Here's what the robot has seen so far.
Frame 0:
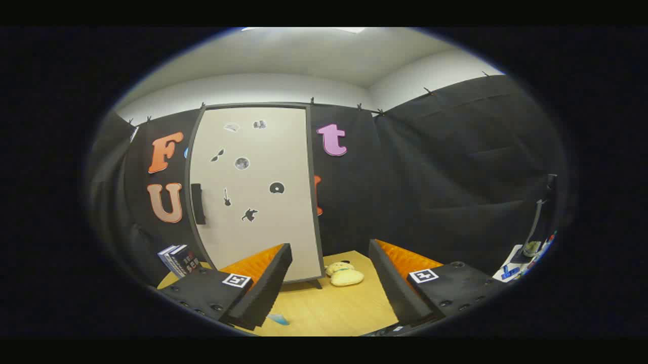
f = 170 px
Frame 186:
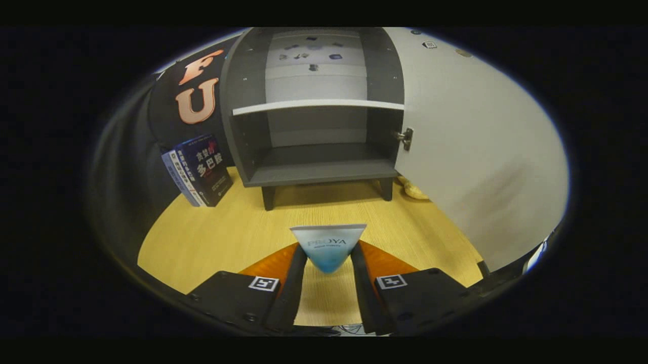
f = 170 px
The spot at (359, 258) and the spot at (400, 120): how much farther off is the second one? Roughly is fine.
About 0.25 meters.
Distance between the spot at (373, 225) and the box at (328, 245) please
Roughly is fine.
About 0.29 meters.
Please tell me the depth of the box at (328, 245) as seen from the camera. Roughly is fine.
About 0.13 meters.
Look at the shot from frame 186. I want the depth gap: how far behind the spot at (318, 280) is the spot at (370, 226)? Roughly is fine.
About 0.13 meters.
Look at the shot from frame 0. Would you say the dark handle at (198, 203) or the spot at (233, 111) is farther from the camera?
The spot at (233, 111).
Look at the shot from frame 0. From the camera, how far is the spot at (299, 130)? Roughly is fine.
About 0.53 meters.
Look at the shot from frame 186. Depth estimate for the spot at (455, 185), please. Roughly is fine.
About 0.23 meters.
